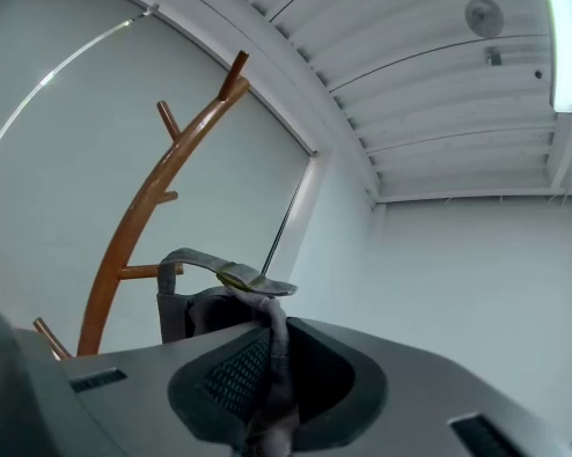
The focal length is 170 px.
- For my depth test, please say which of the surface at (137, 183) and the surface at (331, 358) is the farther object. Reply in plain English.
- Farther: the surface at (137, 183)
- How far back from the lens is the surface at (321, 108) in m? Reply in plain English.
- Roughly 1.40 m.
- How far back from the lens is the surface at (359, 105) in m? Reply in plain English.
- The surface at (359, 105) sits about 1.42 m away.
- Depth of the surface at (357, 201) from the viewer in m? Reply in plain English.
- Approximately 1.89 m.
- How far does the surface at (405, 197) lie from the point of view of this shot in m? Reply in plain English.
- Maybe 1.93 m.
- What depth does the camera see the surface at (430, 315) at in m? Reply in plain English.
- Roughly 1.30 m.
